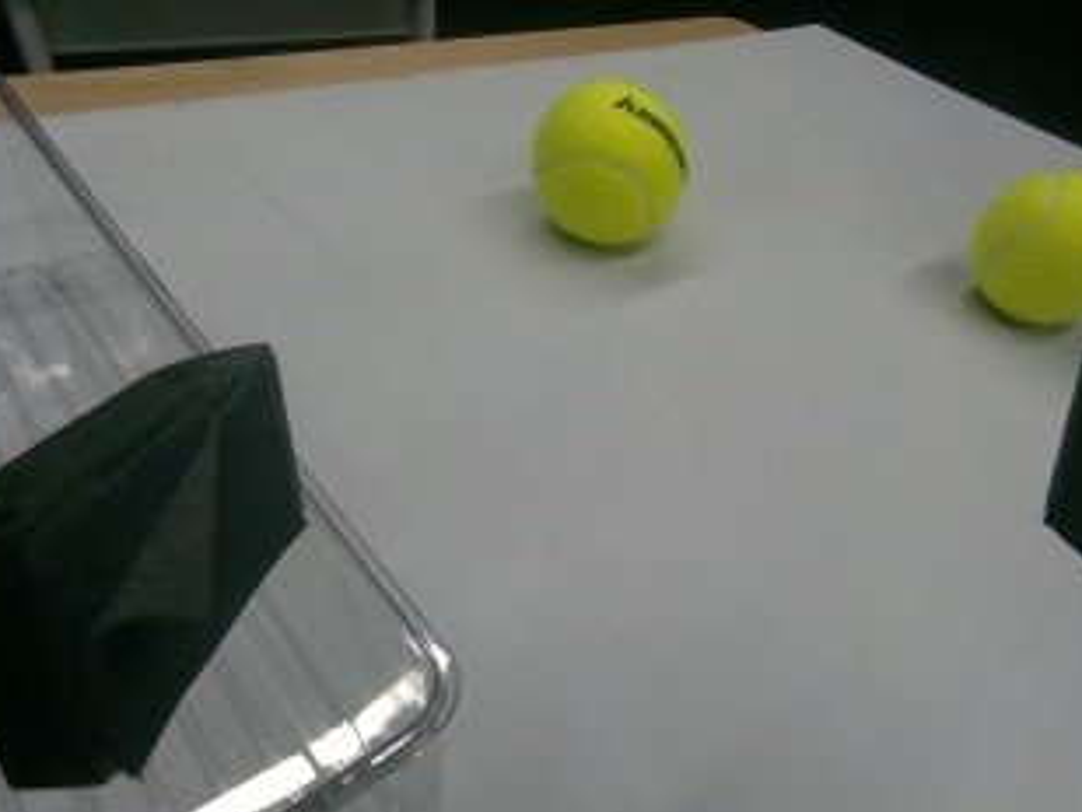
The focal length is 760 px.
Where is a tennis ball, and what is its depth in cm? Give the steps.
Pixel: (607, 138)
Edge pixels: (609, 78), (609, 243)
Apparent size = 243 - 78 = 165 px
Physical size ≈ 6.4 cm
Depth = focal length * physical size / apparent size = 760 * 6.4 / 165 = 29.5 cm
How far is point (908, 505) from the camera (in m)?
0.250
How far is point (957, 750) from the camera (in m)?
0.188
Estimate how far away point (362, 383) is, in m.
0.248
